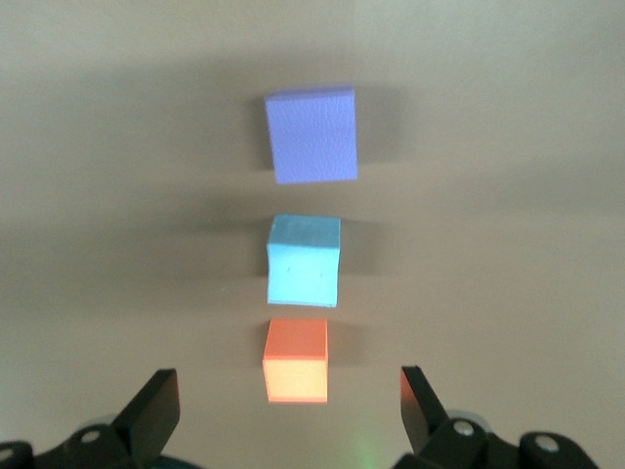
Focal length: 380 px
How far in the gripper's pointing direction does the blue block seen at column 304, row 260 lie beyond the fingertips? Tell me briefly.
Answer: 157 millimeters in the pointing direction.
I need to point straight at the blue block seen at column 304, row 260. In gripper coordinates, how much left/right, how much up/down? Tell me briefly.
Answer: You'd move 3 millimeters to the right and 21 millimeters up.
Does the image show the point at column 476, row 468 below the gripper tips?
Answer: Yes.
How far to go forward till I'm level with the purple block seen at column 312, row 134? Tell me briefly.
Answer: Approximately 115 millimeters.
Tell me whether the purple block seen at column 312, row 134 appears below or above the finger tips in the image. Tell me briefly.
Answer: In the image, the purple block seen at column 312, row 134 is above the finger tips.
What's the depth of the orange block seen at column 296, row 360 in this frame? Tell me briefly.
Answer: I'd say 371 millimeters.
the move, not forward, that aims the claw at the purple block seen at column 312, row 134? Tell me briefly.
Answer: Jog 11 millimeters to the right and 118 millimeters up.
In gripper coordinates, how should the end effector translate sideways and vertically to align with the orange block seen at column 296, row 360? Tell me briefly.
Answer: Move 6 millimeters to the left and 86 millimeters down.
